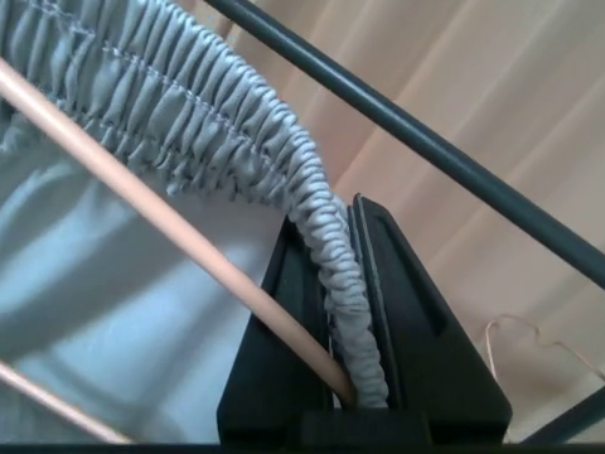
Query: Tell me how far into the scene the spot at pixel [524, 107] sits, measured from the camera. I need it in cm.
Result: approximately 46.5 centimeters
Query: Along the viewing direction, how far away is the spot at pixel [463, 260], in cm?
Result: approximately 56.4 centimeters
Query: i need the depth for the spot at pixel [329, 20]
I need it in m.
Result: approximately 0.497 meters
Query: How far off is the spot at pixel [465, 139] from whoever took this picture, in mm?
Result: approximately 502 millimeters
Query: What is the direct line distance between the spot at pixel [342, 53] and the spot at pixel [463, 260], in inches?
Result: approximately 12.5 inches
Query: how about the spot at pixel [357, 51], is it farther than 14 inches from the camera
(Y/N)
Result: Y
